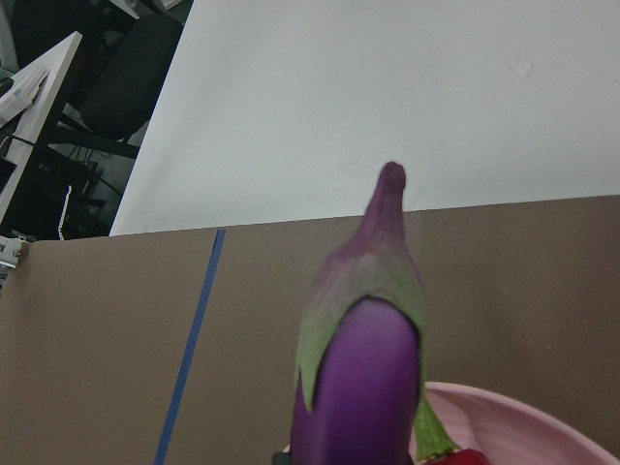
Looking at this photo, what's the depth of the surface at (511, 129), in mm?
It's roughly 354 mm from the lens.
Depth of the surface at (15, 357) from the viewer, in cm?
It's roughly 50 cm from the lens.
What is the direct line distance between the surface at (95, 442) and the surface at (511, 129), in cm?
I get 41 cm.
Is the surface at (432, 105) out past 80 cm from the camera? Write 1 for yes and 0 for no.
0
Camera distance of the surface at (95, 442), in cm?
36 cm or so.
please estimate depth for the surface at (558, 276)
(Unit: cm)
Roughly 20 cm from the viewpoint.
